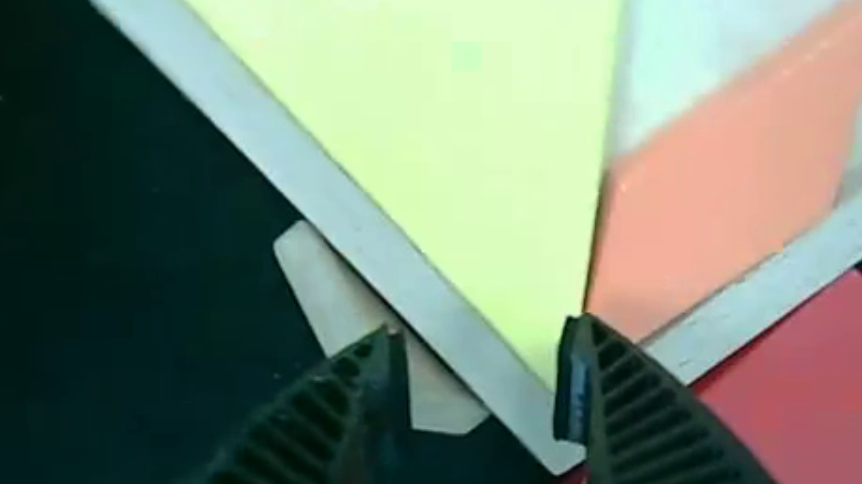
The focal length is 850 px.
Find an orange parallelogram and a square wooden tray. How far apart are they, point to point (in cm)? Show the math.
Orange parallelogram: at (738, 170), depth ≈ 13.7 cm
Square wooden tray: at (230, 81), depth ≈ 12.7 cm
Offset in the image plane ≈ 7.9 cm
Depth offset = 13.7 - 12.7 = 1.0 cm
Total distance = √(offset in the image plane² + depth offset²) = √(7.9² + 1.0²) = 8.0 cm
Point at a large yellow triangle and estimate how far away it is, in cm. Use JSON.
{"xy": [445, 102], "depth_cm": 13.1}
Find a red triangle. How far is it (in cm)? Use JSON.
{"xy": [842, 422], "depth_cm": 15.2}
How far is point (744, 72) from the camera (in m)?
0.137
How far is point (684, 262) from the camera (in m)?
0.141
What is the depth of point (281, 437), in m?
0.104
